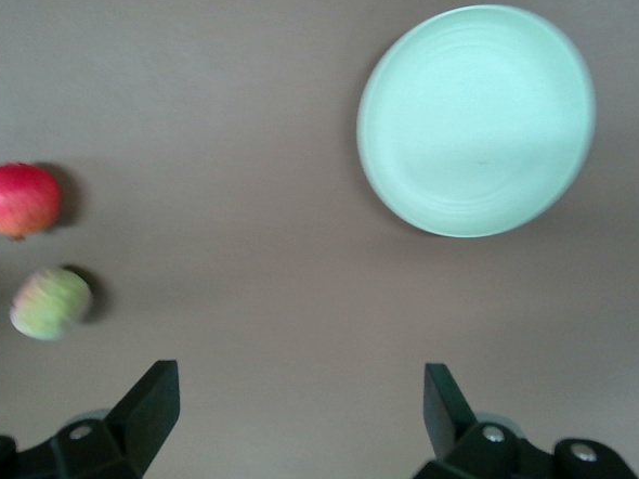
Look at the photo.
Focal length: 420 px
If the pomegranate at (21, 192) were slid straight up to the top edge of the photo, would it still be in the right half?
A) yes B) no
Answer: B
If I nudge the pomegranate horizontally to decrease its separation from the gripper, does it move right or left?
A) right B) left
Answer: A
